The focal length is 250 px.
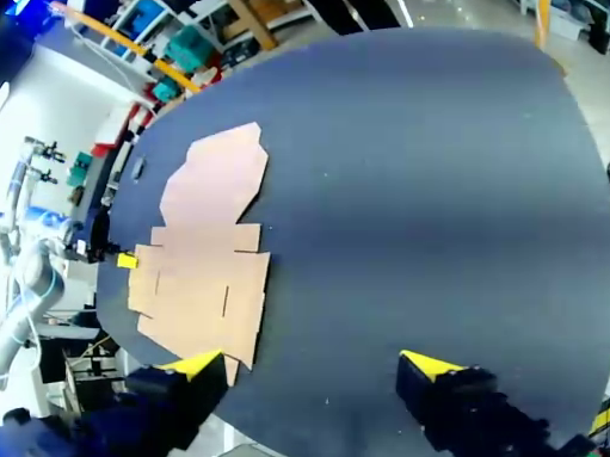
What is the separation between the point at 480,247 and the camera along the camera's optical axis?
0.658ft

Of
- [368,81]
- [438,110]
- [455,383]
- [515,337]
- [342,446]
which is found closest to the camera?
[455,383]

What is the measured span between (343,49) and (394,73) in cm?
13.6

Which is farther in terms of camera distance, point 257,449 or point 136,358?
point 257,449

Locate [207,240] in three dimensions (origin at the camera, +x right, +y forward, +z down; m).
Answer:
(-0.153, 0.370, 0.016)

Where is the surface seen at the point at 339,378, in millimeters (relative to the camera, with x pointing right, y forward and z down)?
(36, 224, 155)

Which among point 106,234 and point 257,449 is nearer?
point 106,234

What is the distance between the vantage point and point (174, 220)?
1.418 feet

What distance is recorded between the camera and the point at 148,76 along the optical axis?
7.817 feet

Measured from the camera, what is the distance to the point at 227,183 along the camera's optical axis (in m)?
0.385

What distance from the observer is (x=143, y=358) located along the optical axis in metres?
0.391

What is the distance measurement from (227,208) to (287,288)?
162mm

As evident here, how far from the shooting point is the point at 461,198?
8.76 inches

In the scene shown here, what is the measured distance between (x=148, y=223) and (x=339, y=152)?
44.9 cm

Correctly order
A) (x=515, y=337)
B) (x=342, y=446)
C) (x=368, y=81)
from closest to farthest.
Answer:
(x=515, y=337), (x=342, y=446), (x=368, y=81)

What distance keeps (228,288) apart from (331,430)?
0.224 meters

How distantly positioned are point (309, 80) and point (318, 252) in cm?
30.3

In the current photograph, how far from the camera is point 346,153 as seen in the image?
30.1 centimetres

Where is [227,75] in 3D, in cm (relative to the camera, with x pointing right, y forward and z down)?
(-77.3, 210.4, -156.8)

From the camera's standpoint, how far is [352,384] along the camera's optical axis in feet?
0.708

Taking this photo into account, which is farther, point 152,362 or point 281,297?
point 152,362

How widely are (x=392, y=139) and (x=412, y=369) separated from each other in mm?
265

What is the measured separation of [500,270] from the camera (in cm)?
18.5
